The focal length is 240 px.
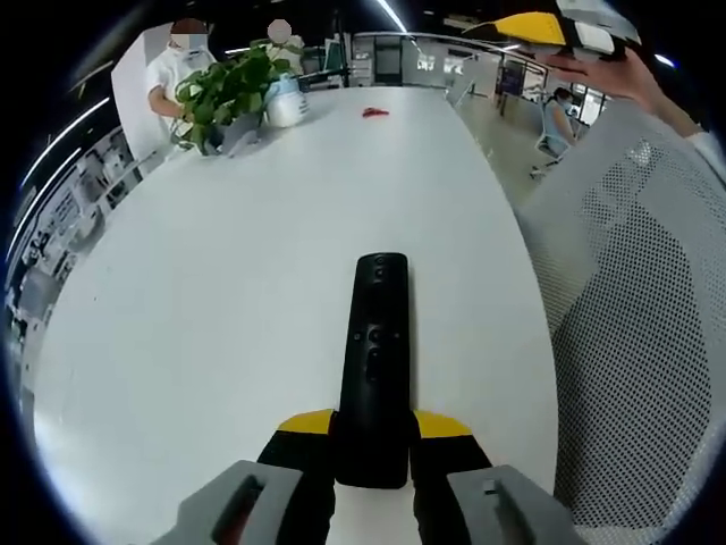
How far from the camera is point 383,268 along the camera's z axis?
0.145 meters

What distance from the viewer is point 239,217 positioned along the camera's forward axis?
0.241 metres

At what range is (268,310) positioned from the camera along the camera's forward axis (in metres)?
0.167

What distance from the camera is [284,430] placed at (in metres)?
0.078

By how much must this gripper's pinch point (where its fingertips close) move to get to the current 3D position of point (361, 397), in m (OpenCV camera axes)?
(-0.004, 0.001, -0.018)

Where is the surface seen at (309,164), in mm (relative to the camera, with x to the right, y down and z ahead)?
(-98, -186, 310)

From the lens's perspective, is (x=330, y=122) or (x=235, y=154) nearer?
(x=235, y=154)

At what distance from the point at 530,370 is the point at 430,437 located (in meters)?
0.098

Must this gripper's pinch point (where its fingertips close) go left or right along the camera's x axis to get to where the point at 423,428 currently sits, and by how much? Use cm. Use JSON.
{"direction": "right", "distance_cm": 2.2}

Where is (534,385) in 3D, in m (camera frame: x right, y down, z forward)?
(0.106, 0.063, 0.124)

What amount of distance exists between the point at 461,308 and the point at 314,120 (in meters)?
0.579

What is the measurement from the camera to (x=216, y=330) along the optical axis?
15.7 centimetres

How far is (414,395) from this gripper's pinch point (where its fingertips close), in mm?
29

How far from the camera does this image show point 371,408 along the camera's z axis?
0.103 meters

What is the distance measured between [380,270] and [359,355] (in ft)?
0.174

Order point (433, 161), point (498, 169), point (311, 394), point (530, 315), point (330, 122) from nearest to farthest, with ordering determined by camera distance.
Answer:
point (311, 394)
point (530, 315)
point (433, 161)
point (330, 122)
point (498, 169)

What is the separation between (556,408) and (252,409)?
0.658 feet

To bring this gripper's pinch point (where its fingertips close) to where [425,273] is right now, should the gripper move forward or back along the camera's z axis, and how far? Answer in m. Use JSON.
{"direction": "forward", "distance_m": 0.057}

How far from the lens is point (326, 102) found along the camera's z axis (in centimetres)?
64.6

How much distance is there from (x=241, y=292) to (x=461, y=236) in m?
0.199

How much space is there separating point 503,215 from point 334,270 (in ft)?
0.614

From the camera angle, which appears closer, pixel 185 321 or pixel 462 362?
pixel 462 362

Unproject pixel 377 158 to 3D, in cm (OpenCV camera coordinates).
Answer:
(0.3, -18.9, 30.8)

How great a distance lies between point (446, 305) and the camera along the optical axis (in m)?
0.164

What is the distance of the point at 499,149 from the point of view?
7.073ft

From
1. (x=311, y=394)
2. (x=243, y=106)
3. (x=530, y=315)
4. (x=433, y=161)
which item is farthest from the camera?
(x=243, y=106)

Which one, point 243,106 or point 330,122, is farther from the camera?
point 330,122
